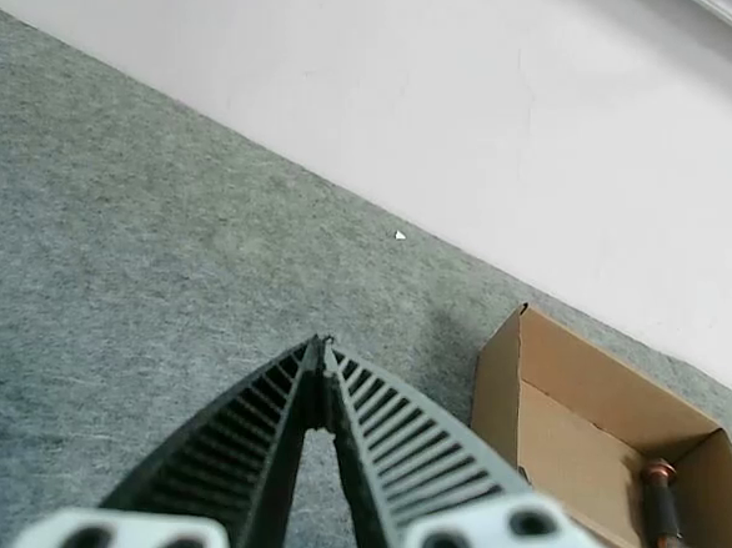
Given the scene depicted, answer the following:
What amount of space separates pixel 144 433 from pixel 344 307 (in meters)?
0.152

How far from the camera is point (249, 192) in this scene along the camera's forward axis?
15.67 inches

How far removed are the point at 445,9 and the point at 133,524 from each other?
0.399 metres

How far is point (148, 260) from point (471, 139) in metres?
0.266

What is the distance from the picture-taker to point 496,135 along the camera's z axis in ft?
1.450

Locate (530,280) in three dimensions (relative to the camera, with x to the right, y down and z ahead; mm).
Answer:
(148, 6, 512)

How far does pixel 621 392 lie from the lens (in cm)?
36.7

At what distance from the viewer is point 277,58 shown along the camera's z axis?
425mm

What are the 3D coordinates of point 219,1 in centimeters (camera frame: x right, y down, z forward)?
(-10.7, -19.8, 40.7)

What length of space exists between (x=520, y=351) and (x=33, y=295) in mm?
246

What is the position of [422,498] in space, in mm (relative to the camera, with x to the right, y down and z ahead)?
(8, 33, 83)

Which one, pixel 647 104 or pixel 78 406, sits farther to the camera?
pixel 647 104

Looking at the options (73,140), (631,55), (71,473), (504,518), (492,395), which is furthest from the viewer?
(631,55)

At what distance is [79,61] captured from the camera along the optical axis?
0.419 meters

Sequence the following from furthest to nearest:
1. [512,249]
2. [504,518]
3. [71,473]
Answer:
[512,249]
[71,473]
[504,518]

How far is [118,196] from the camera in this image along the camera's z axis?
327mm

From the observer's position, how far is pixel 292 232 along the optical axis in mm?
387

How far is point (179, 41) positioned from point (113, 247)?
8.23 inches

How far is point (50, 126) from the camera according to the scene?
0.346m

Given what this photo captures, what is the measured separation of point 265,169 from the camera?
1.425 feet

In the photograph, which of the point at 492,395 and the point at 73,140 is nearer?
the point at 492,395

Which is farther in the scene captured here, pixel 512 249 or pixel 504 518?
pixel 512 249

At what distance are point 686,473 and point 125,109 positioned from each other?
454 mm
